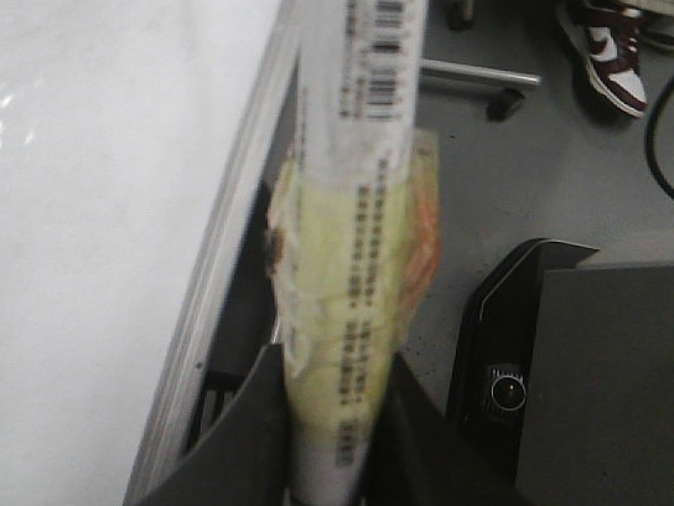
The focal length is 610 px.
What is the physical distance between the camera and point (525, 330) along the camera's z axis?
2.940 feet

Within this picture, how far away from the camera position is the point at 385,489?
0.09 m

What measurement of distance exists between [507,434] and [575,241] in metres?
0.43

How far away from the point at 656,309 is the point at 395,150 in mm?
627

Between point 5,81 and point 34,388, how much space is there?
11.3 centimetres

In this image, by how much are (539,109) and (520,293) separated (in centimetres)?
44.6

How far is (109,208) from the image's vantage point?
248mm

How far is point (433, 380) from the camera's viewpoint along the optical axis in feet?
3.54

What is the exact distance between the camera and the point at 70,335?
0.24m

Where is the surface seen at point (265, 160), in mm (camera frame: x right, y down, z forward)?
(-35, -46, 298)

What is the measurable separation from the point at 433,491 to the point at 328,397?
2.6 cm

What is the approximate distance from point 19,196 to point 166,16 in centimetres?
10.0

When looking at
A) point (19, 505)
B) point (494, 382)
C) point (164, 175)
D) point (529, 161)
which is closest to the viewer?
point (19, 505)

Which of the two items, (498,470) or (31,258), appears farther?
(498,470)

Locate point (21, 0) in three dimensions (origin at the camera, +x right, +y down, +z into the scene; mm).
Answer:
(-117, -93, 223)

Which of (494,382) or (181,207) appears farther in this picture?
(494,382)

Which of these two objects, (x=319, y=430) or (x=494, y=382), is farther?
(x=494, y=382)

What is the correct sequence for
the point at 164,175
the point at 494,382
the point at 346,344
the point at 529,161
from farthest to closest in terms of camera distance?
the point at 529,161
the point at 494,382
the point at 164,175
the point at 346,344

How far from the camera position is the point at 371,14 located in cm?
7.1

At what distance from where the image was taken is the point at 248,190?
29.2 centimetres

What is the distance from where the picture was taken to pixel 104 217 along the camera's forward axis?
246mm

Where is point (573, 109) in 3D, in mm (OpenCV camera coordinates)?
(466, -283, 1204)

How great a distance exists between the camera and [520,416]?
0.86 meters
